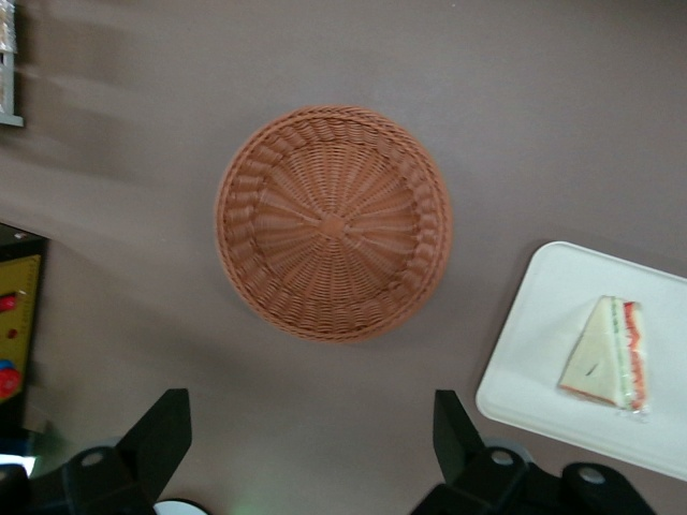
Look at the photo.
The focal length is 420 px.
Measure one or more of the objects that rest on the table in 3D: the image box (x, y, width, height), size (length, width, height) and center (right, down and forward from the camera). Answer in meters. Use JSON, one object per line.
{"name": "brown wicker basket", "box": [216, 106, 236, 236], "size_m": [0.281, 0.281, 0.059], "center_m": [-0.014, -0.038, 0.535]}

